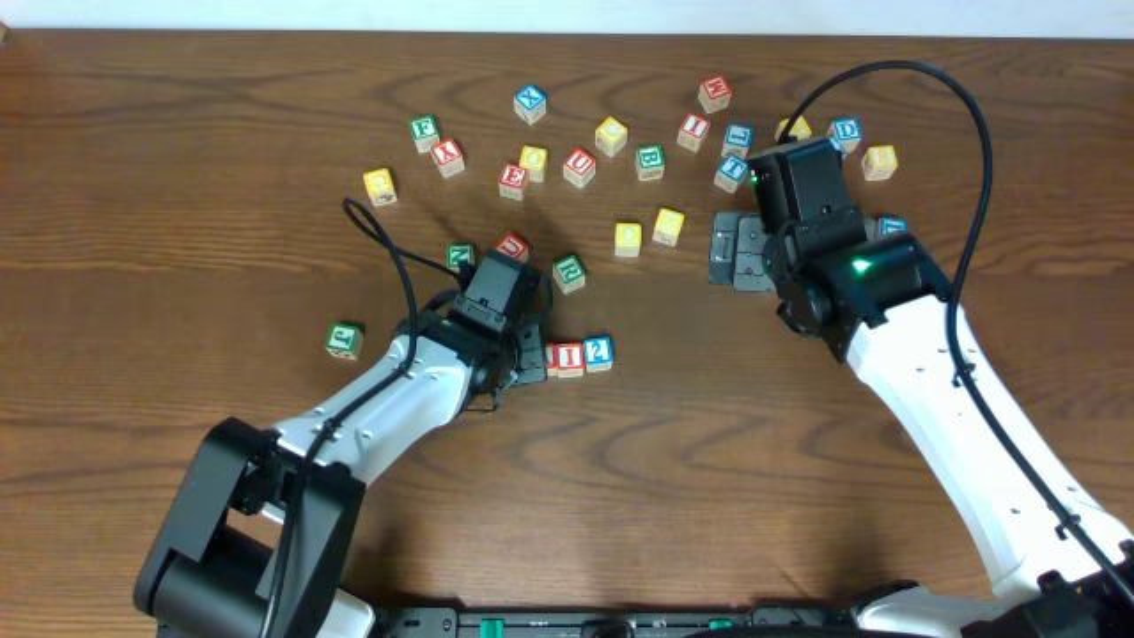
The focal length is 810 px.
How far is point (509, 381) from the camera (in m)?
0.81
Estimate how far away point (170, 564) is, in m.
0.45
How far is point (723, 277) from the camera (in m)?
0.73
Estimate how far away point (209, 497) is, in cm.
44.4
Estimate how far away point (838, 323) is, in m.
0.52
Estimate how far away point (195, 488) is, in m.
0.45
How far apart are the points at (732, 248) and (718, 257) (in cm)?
1.5
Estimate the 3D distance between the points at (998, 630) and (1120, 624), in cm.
7.7
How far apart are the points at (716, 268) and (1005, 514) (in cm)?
35.1
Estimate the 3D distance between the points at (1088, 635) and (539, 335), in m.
0.52
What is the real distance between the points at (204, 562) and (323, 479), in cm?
8.2
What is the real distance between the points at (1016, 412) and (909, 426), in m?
0.06
